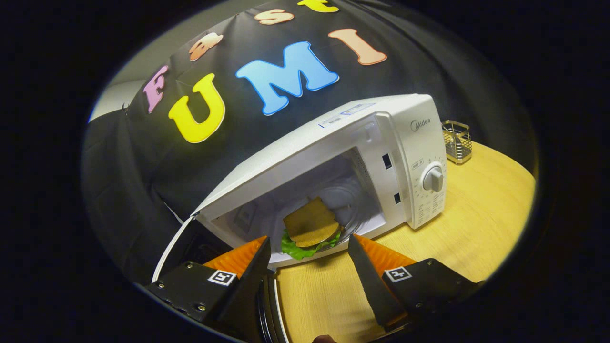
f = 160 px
What's the z-distance of the white microwave at (381, 143) from the camera in centimeters? Round it. Format: JSON
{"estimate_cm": 15}
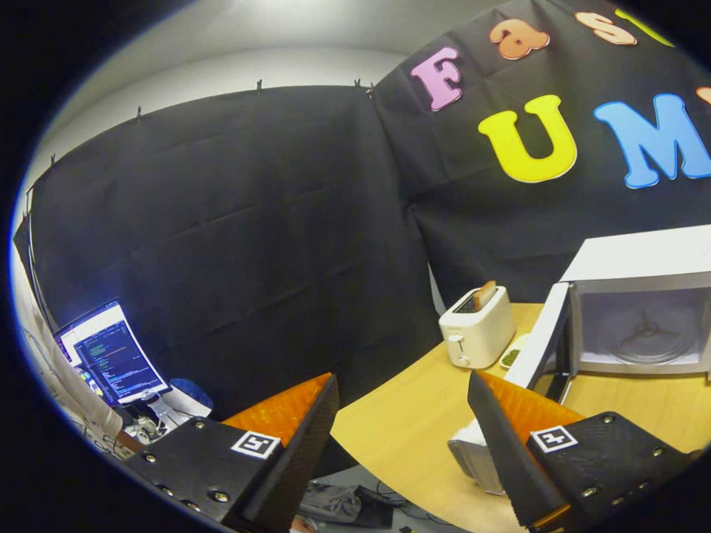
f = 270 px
What's the z-distance of the bench at (403, 425) from the camera in centimeters? Round it. Format: JSON
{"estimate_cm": 48}
